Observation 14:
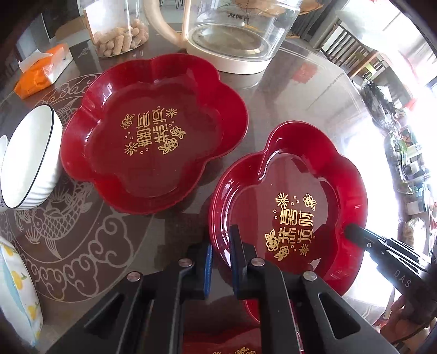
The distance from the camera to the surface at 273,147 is 6.0 in.
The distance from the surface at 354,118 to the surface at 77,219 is 19.2 in.
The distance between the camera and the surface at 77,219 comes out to 4.9 in.
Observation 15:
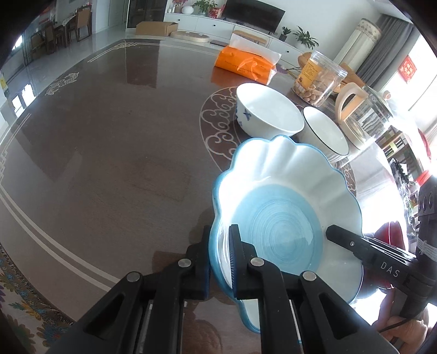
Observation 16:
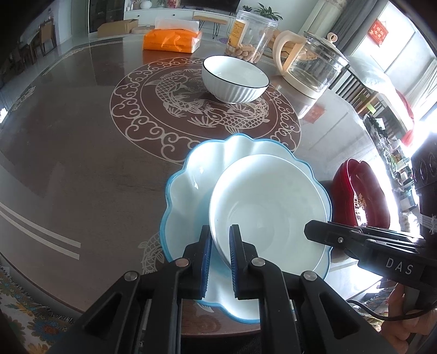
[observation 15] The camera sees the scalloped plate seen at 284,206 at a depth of 6.2 in.
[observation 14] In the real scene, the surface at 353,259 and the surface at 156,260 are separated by 7.6 in, point to point.
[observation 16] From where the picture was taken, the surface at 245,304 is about 4.3 in away.
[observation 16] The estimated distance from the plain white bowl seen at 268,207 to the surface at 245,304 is 3.8 in.
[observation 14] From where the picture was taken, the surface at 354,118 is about 9.9 in away.
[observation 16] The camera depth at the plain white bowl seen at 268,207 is 6.5 in.
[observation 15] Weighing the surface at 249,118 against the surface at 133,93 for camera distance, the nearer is the surface at 249,118.
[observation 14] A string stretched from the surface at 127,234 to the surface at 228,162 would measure 4.8 in.
